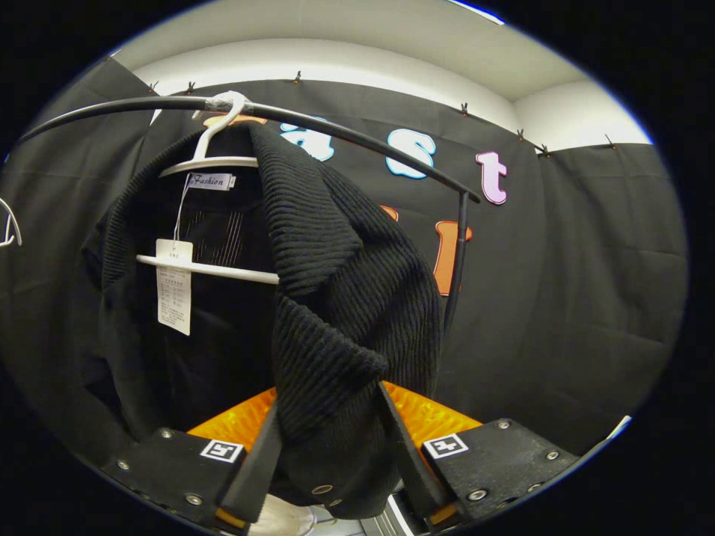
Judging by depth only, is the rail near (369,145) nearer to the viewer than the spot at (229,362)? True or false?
False
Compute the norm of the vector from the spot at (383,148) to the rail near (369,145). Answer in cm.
Straight line: 2.1 cm.
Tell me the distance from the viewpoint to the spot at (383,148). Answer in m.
Roughly 0.279 m.
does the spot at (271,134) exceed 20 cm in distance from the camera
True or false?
False
